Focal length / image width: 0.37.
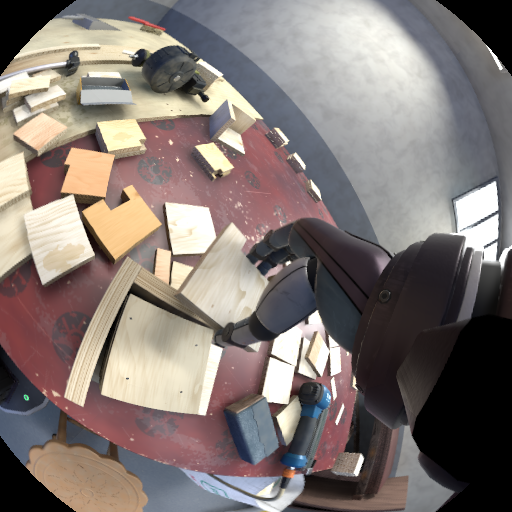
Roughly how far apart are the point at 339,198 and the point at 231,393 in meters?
1.984

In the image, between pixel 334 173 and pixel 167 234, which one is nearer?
pixel 167 234

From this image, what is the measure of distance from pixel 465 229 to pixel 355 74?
2093 millimetres

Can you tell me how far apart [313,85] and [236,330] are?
2.013 meters

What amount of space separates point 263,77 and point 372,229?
199.1cm

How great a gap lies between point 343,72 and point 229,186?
5.937ft

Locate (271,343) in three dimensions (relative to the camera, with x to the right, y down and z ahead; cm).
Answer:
(3.0, 16.7, 33.3)

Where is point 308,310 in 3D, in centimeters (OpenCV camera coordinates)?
(2.3, 2.3, 7.7)

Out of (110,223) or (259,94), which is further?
(259,94)

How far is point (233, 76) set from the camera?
51.40 inches

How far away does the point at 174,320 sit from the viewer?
14.9cm

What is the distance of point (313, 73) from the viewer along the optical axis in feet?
3.582

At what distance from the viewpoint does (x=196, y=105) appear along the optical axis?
0.428 meters

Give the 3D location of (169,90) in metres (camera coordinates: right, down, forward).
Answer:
(-0.232, -0.444, 0.329)

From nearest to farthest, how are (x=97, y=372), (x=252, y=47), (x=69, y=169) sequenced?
1. (x=97, y=372)
2. (x=69, y=169)
3. (x=252, y=47)

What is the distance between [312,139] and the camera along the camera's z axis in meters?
1.527

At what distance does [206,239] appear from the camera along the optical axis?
302 mm

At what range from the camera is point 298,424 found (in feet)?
0.904

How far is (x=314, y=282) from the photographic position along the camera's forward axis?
0.242ft

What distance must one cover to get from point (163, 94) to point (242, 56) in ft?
5.790

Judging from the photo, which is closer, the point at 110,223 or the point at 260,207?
the point at 110,223

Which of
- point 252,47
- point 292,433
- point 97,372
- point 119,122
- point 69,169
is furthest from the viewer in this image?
point 252,47

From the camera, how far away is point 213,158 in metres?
0.374
